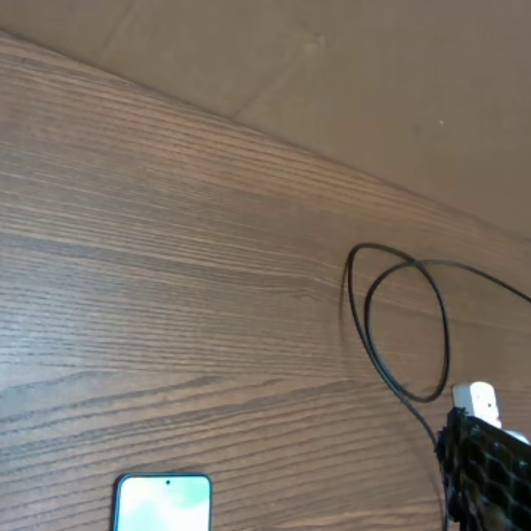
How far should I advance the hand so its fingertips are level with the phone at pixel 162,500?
~16 centimeters
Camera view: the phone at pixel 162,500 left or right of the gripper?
Left
